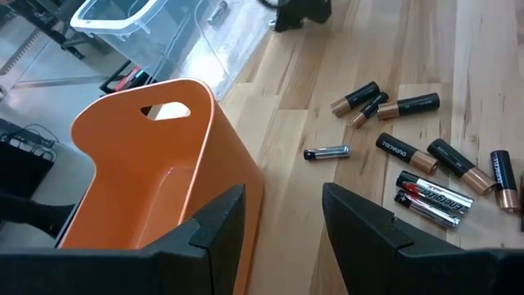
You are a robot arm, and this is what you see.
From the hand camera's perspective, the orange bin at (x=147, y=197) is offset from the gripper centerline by 11.2 cm down.
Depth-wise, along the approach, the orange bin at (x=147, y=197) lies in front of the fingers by 19.2 cm.
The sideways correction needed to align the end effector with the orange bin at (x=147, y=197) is 15.5 cm left.
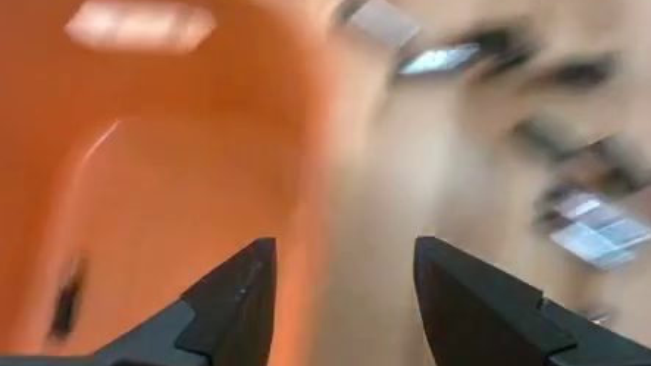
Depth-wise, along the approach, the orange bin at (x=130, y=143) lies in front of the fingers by 18.7 cm.
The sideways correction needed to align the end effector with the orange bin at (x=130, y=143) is 12.2 cm left.
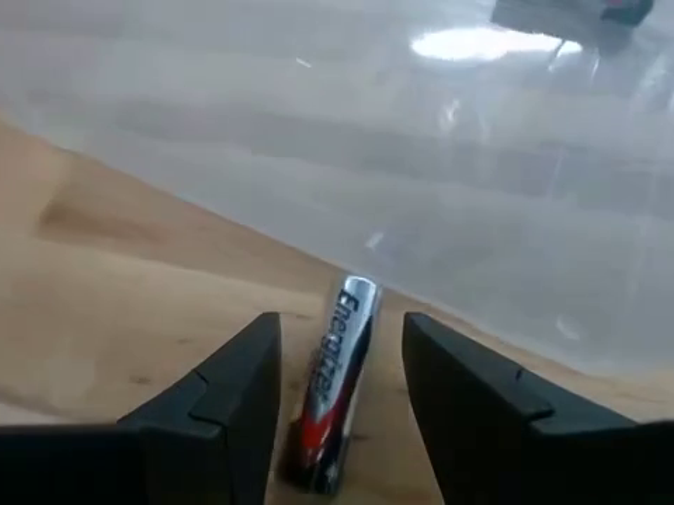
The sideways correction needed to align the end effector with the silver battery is 0.5 cm left.
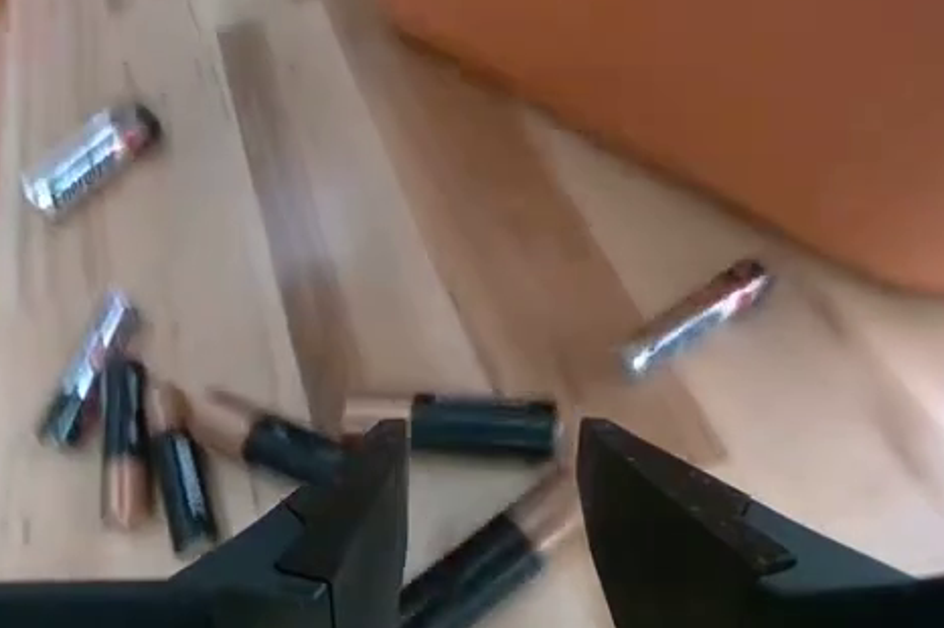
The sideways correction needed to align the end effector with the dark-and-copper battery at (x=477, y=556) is 0.3 cm left.
